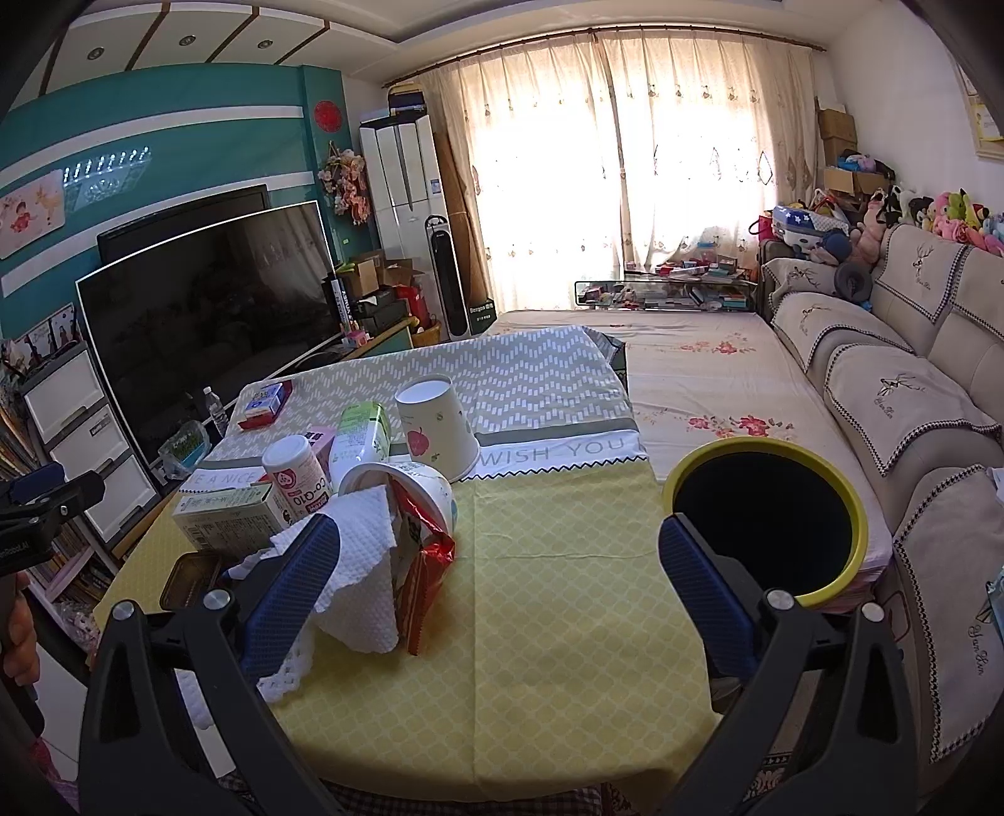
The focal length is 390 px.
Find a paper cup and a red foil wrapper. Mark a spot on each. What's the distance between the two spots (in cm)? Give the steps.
Paper cup: pixel (437, 429), depth ≈ 33.0 cm
Red foil wrapper: pixel (423, 579), depth ≈ 19.8 cm
Offset across the image ≈ 7.9 cm
Depth offset = 33.0 − 19.8 = 13.2 cm
Distance = √(offset across the image² + depth offset²) = √(7.9² + 13.2²) = 15.4 cm
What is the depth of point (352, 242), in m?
2.411
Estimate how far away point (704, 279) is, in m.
2.170
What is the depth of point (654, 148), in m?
2.091
